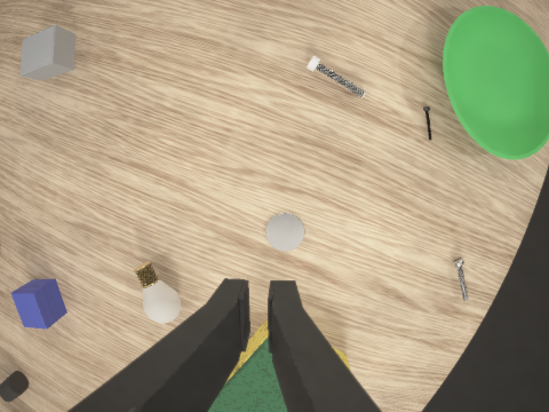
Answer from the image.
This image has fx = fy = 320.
I want to know how far the block near (48,54) is from the camera. Give it in millimeters. Leave out the unit.
162

How far off is the coin near (285,231) from whoever took this picture, in millimeters? Leave out the unit.
205

What's the distance from my viewpoint to the bulb near (157,295), in millimeters? Leave out the unit.
195

Find which of the bowl near (501,81) and the point at (515,389) lies farther from the camera.
point at (515,389)

Quick one: depth of the bolt near (337,78), in millimeters? Leave out the unit.
183

Report the depth value at the cube near (39,303). Give it in millimeters. Leave out the unit.
194

